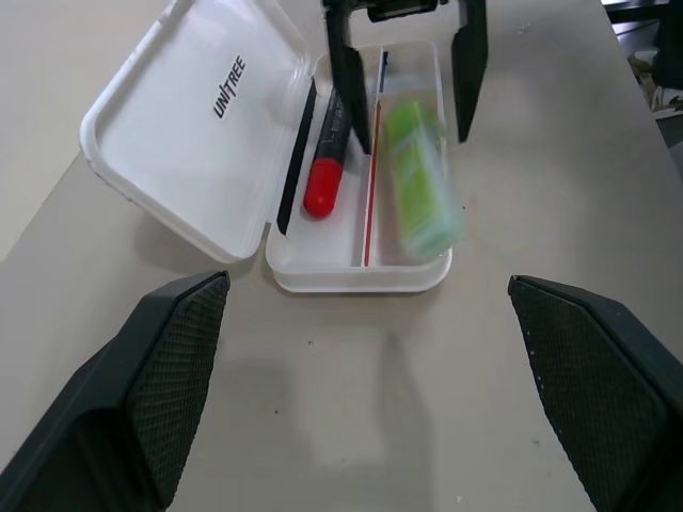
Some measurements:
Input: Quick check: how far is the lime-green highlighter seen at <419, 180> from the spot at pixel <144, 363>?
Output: 15.6 cm
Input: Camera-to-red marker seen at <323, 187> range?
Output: 22.0 cm
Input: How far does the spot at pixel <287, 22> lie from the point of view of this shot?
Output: 28.7 cm
